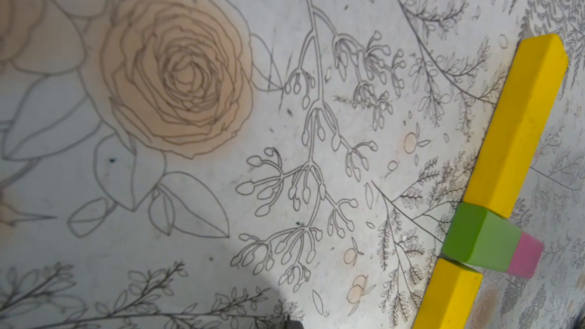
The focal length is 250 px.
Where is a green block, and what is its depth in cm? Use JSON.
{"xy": [481, 238], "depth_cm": 13.7}
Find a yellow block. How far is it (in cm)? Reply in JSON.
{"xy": [454, 285], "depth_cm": 13.7}
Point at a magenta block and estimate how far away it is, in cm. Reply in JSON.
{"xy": [526, 255], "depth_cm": 18.4}
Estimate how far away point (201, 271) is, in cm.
7.8
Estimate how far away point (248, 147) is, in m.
0.076
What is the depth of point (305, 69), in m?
0.080
